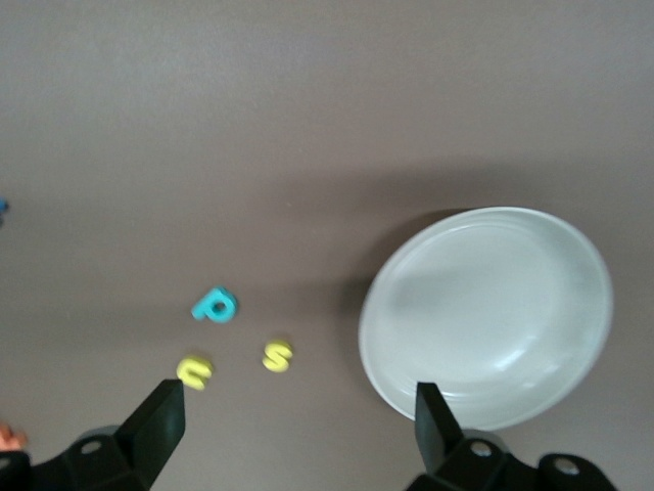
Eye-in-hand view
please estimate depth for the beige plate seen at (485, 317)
It's roughly 32.6 cm from the lens.
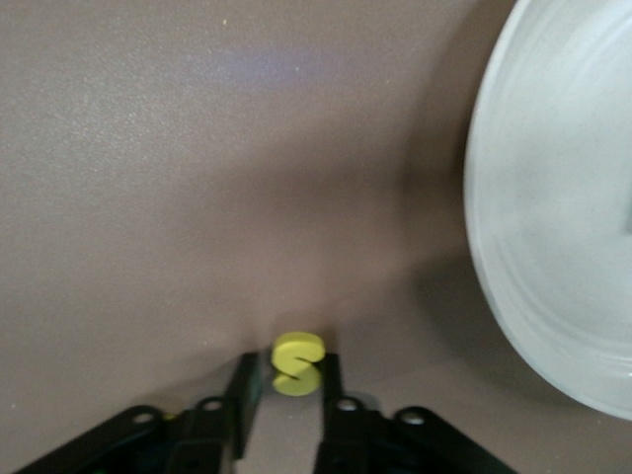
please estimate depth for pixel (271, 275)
It's roughly 14.9 cm from the lens.
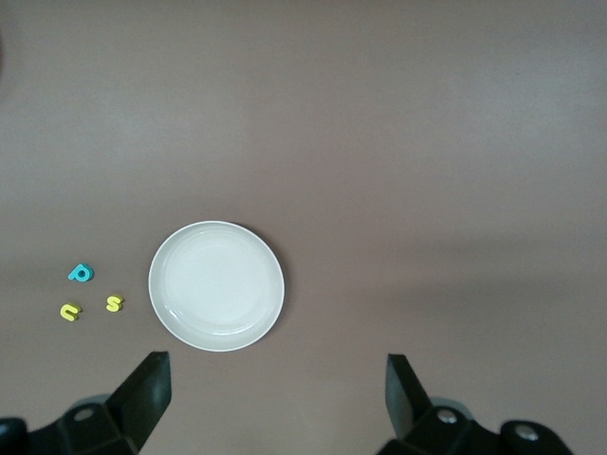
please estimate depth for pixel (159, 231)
It's roughly 54.5 cm from the lens.
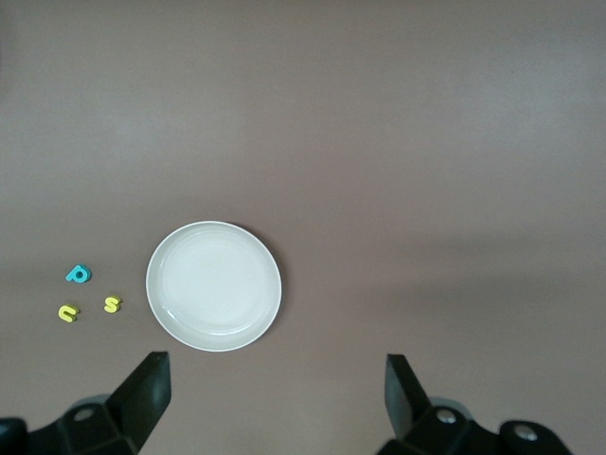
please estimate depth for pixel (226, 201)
It's roughly 53.5 cm from the lens.
